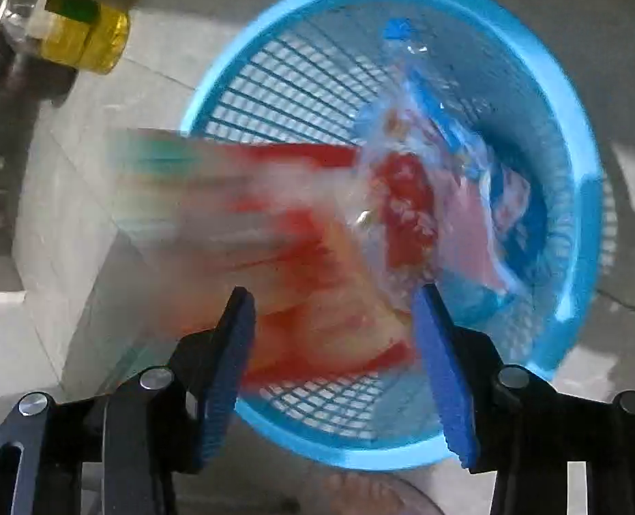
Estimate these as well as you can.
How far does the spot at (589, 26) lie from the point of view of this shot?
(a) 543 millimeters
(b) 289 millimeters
(b) 289 millimeters
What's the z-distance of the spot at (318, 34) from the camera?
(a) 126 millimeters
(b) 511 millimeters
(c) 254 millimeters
(c) 254 millimeters
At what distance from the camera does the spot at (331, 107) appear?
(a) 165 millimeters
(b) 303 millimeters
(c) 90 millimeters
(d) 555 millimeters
(b) 303 millimeters
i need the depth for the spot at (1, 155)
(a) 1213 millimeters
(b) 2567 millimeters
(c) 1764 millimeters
(a) 1213 millimeters
